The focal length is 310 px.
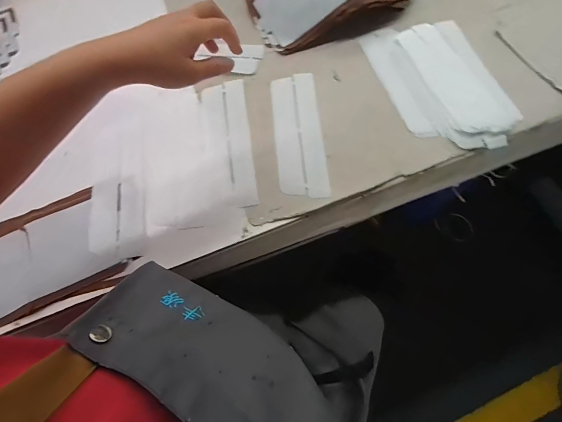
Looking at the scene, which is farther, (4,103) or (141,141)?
(141,141)

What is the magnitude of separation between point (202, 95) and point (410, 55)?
352 millimetres

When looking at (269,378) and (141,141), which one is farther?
(141,141)

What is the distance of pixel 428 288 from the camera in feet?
4.098

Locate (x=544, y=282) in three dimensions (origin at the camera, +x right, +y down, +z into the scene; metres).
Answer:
(0.923, 0.249, 1.146)

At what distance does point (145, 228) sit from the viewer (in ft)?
1.367

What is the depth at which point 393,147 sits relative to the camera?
18.39 inches

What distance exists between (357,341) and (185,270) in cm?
31.5

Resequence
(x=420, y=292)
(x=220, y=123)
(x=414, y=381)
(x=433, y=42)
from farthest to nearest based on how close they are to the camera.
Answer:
1. (x=420, y=292)
2. (x=414, y=381)
3. (x=433, y=42)
4. (x=220, y=123)

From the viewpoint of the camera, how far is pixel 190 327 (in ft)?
0.841

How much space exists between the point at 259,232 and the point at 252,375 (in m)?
0.193

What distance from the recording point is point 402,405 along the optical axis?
1.050 m

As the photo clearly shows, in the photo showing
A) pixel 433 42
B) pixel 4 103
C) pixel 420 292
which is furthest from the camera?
pixel 420 292

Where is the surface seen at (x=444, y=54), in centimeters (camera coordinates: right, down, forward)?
(26.7, -25.8, 52.0)

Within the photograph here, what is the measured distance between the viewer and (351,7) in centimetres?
52.3

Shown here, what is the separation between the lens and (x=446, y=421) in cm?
100.2

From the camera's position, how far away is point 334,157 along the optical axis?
0.458 metres

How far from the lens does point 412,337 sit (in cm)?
118.3

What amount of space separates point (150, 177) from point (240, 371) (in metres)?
0.313

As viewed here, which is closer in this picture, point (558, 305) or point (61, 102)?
point (61, 102)

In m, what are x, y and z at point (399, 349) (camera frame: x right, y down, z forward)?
(0.427, 0.503, 1.167)

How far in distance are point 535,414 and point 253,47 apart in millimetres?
1311

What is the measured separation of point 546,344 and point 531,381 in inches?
5.56
